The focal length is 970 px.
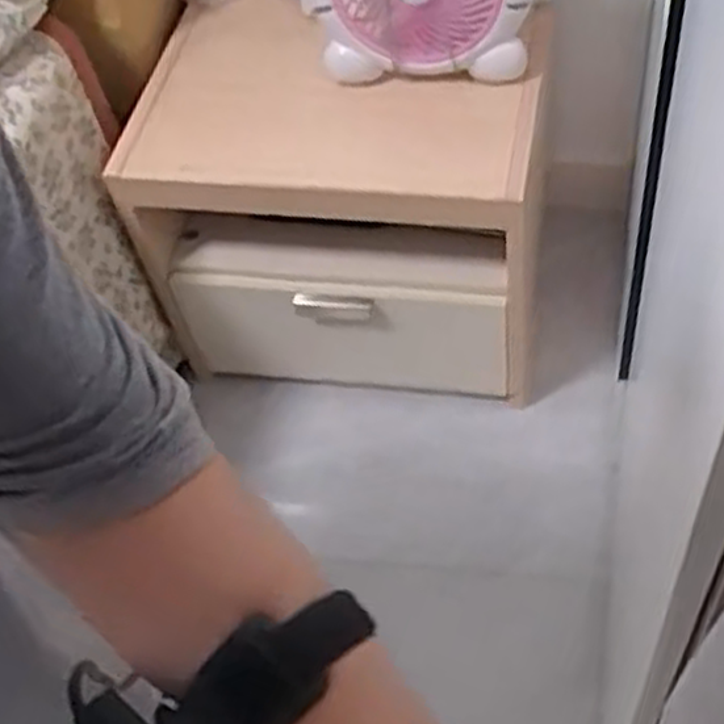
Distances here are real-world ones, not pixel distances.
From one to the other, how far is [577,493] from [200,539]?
101.0 cm

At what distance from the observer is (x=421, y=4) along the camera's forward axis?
108.6 centimetres

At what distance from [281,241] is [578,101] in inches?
26.53

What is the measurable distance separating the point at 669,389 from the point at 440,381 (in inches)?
12.35

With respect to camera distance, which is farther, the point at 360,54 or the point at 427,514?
the point at 427,514

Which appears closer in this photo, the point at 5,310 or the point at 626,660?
the point at 5,310

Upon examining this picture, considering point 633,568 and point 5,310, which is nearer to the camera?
point 5,310

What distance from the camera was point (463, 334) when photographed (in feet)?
4.105

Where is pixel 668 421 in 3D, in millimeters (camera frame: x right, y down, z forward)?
(400, 77, 1222)

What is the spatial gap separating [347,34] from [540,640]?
30.42 inches

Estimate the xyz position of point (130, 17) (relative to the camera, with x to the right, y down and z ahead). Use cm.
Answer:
(-27.1, -40.9, 121.9)

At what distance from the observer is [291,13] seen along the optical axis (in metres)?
1.265

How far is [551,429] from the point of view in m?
1.339

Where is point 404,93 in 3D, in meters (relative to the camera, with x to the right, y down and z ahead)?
(0.052, -0.316, 1.163)

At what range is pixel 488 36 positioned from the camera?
43.35 inches

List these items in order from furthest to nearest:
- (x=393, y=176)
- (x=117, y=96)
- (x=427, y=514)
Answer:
(x=427, y=514), (x=117, y=96), (x=393, y=176)

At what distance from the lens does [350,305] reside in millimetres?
1257

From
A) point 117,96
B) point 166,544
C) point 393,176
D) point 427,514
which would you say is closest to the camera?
point 166,544

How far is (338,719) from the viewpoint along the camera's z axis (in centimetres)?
31.7

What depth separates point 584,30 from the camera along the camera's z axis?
1.523 m

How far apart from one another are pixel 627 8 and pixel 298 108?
54.4 cm

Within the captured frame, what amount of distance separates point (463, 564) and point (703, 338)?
1.469 ft

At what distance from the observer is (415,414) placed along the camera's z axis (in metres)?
1.467
